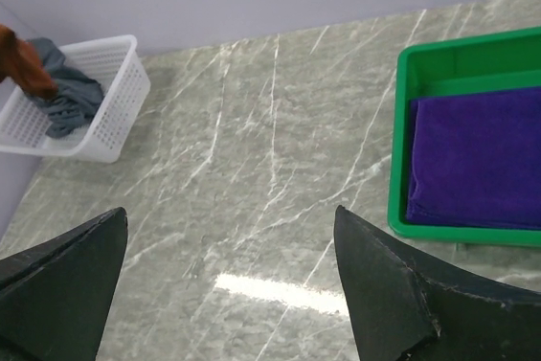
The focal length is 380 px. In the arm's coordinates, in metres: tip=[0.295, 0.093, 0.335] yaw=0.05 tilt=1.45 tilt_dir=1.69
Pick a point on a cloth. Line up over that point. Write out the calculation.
Cloth: at (476, 150)
Going straight down, the gripper lands at: (380, 333)
Error right in the picture ≈ 0.133 m
Error up in the picture ≈ 0.157 m
Picture right, in the arm's axes = (cos(yaw), sin(yaw)) = (cos(0.05), sin(0.05)) = (0.999, 0.050)
Picture up, in the arm's axes = (-sin(yaw), cos(yaw)) = (-0.050, 0.999)
Move = error right × picture right + error up × picture up = 0.133 × (0.999, 0.050) + 0.157 × (-0.050, 0.999) = (0.125, 0.163) m
Target = tip + move = (0.295, 0.093) + (0.125, 0.163) = (0.420, 0.256) m
Distance to move = √(0.125² + 0.163²) = 0.205 m
Lined up to begin with (within 0.02 m)? 0.205 ≥ 0.02, so no
